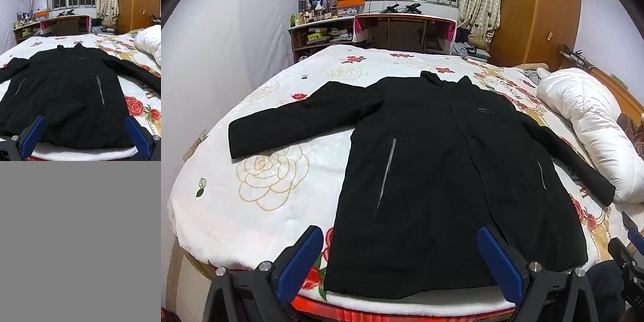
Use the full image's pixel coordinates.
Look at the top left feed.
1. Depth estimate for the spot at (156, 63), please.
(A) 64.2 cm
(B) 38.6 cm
A
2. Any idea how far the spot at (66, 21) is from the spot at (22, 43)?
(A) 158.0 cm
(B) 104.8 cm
B
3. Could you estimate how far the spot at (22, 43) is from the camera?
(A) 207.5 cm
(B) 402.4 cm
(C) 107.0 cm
C
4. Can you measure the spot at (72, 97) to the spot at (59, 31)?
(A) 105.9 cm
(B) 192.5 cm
B
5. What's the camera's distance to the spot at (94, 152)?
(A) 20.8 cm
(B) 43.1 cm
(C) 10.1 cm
A
